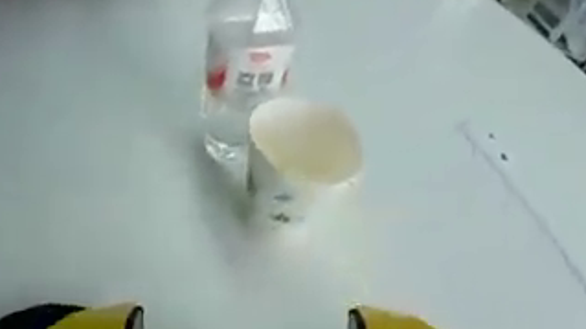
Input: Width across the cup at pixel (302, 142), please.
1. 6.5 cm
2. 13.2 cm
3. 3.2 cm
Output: 1
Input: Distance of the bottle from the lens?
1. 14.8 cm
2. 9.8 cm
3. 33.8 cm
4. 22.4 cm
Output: 4
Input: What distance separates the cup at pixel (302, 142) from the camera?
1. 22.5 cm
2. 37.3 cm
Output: 1
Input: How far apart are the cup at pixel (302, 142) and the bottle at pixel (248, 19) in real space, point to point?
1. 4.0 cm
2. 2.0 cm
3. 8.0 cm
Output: 3
